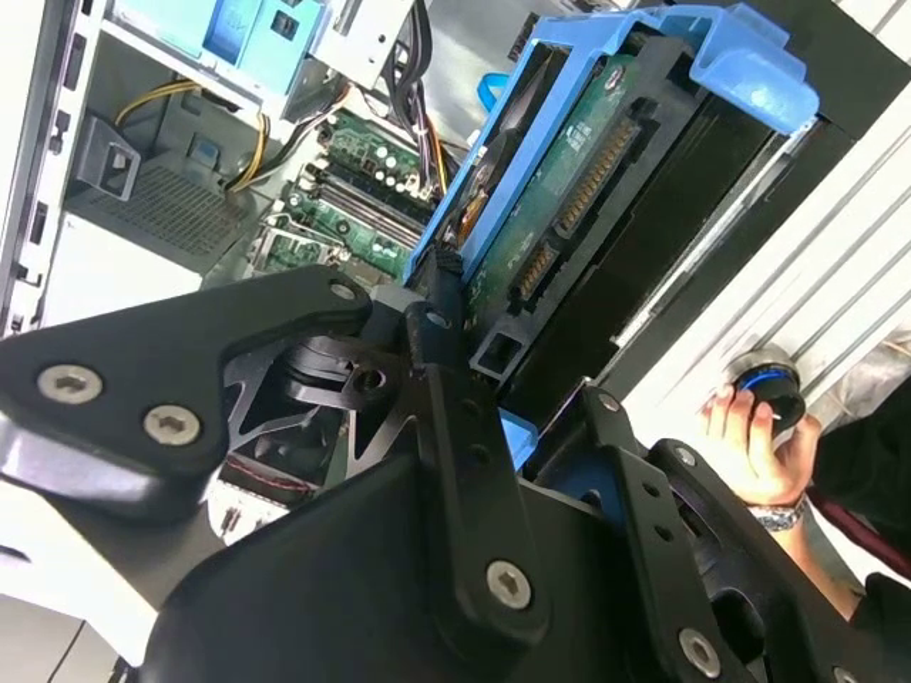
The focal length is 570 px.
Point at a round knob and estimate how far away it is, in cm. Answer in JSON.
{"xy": [772, 389], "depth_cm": 51.1}
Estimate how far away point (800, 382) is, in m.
0.552
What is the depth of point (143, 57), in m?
0.327
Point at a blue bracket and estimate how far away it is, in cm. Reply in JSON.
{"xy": [742, 66], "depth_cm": 10.0}
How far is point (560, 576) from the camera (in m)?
0.076
